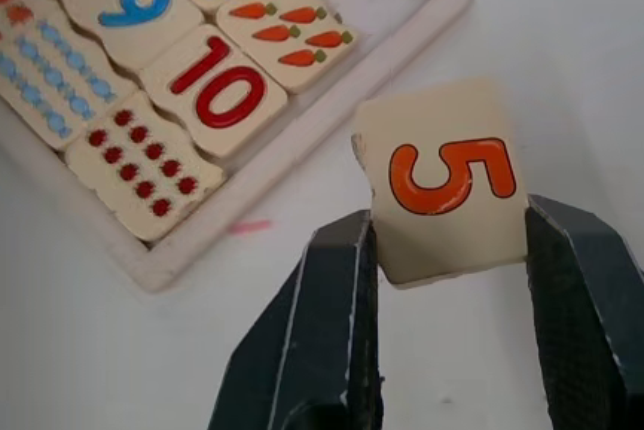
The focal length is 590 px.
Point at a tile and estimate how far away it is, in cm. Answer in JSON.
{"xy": [134, 158], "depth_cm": 15.4}
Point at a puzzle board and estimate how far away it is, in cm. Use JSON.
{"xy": [372, 2], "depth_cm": 17.7}
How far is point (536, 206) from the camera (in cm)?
9.7
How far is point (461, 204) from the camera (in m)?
0.097
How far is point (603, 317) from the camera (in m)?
0.066
